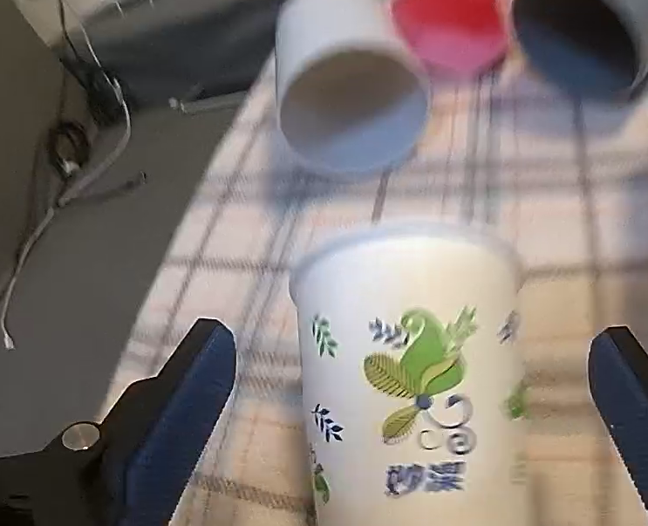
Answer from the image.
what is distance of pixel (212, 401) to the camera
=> About 10.6 centimeters from the camera.
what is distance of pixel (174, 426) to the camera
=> About 9.0 centimeters from the camera.
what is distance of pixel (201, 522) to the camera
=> About 18.0 centimeters from the camera.
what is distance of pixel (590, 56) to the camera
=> About 23.6 centimeters from the camera.
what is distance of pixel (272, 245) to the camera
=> About 25.4 centimeters from the camera.
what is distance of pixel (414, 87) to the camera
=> About 23.5 centimeters from the camera.
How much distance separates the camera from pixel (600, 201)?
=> Maybe 19.4 centimeters.
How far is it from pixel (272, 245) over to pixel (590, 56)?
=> The distance is about 18.7 centimeters.
